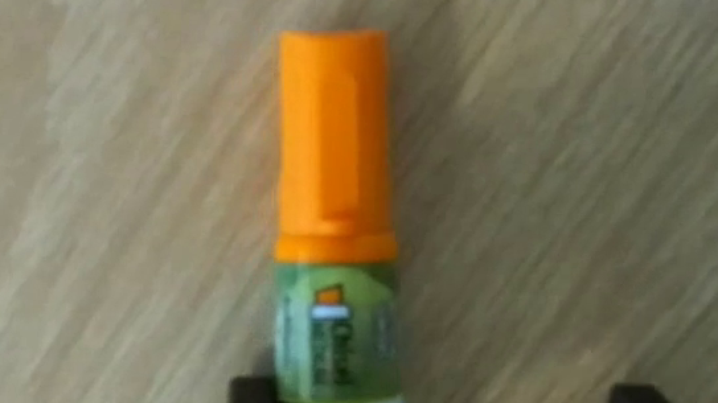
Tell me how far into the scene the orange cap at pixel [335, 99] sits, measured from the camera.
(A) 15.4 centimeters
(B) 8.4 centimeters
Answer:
A
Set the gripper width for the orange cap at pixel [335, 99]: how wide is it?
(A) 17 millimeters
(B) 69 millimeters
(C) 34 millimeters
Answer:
A
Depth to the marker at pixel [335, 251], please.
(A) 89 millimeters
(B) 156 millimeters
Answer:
B
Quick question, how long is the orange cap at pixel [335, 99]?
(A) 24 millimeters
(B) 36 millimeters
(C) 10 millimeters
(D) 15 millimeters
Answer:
B
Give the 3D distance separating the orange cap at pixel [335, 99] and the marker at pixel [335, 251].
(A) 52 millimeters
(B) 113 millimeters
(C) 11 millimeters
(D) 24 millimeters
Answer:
D
